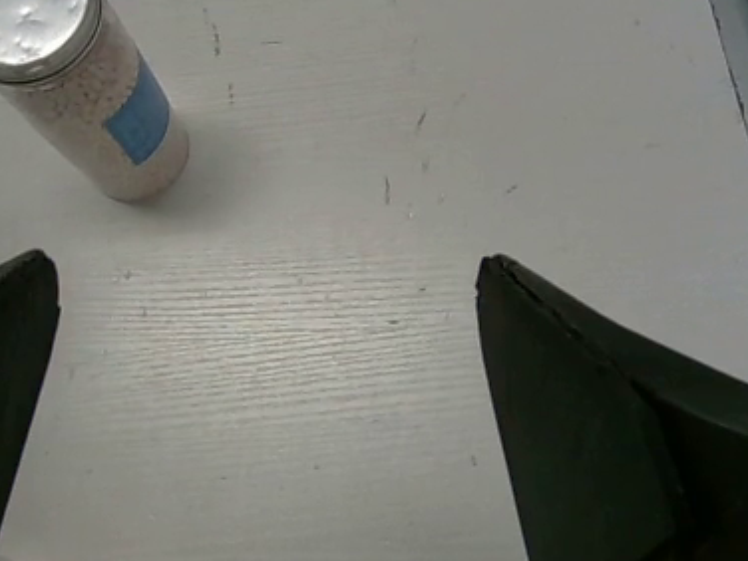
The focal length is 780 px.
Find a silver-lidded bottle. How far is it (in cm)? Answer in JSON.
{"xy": [34, 24], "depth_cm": 29.1}
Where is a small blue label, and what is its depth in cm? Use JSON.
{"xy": [142, 122], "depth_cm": 35.9}
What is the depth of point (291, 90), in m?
0.435
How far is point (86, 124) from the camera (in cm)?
33.3
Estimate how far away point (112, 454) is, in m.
0.379
